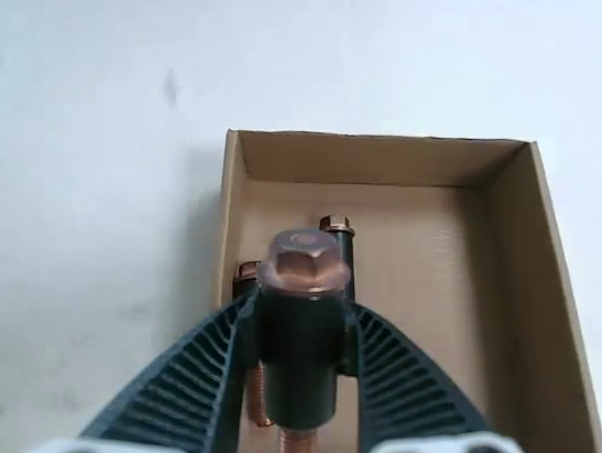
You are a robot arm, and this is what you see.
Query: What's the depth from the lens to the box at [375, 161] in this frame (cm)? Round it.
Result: Looks like 25 centimetres.
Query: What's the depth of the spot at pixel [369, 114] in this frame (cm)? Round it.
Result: Looks like 29 centimetres.
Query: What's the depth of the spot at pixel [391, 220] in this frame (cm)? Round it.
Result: Looks like 27 centimetres.
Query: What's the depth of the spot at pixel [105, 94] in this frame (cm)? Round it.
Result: Looks like 29 centimetres.
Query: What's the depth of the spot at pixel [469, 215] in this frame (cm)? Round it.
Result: Looks like 27 centimetres.
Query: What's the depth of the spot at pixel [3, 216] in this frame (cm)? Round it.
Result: Looks like 26 centimetres.
